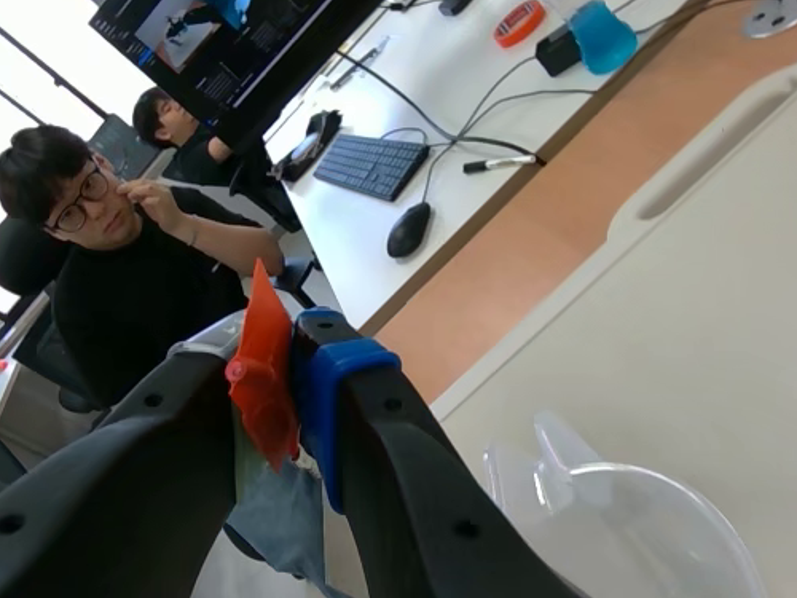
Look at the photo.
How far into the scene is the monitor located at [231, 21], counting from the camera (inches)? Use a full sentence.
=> The scene depth at the monitor located at [231, 21] is 45.4 in.
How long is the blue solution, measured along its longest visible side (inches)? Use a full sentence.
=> A ruler laid along the blue solution would read about 3.5 in.
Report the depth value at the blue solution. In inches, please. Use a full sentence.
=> The blue solution has a depth from the camera of 31.5 in.
